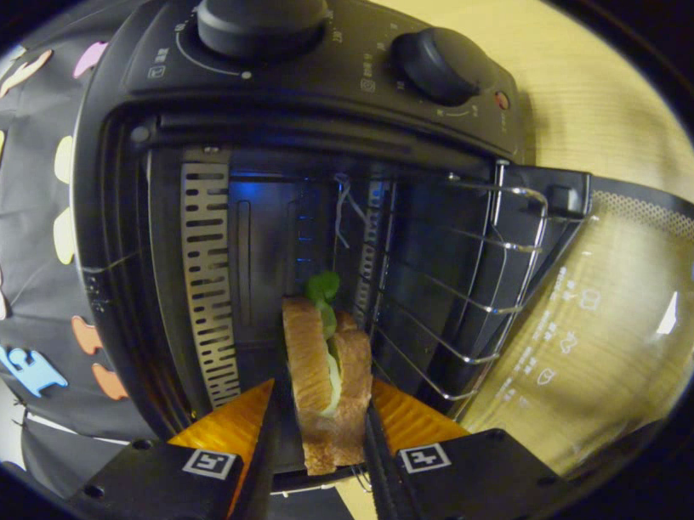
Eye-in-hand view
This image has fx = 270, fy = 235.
### Who's farther from the camera here, the spot at pixel (366, 110) or the spot at pixel (522, 230)? Reply in plain English.
In terms of distance to the camera, between the spot at pixel (366, 110) and the spot at pixel (522, 230) the larger belongs to the spot at pixel (522, 230).

### What's the distance to the spot at pixel (137, 406) from the camera position? Reply in plain English.
The picture puts the spot at pixel (137, 406) at a depth of 7.7 cm.

### How far off is the toaster oven at (309, 87) from whoever took this picture? Reply in plain English.
The picture puts the toaster oven at (309, 87) at a depth of 6.1 cm.

### nearer the camera? the spot at pixel (190, 103) or the spot at pixel (416, 409)
Reply in plain English.
Between the spot at pixel (190, 103) and the spot at pixel (416, 409), the one that comes first in depth is the spot at pixel (190, 103).

### When you look at this photo, can you tell me which of the two, the spot at pixel (460, 117) or the spot at pixel (392, 402), is positioned farther away from the camera that took it? Reply in plain English.
Of the spot at pixel (460, 117) and the spot at pixel (392, 402), the one sitting further away is the spot at pixel (392, 402).

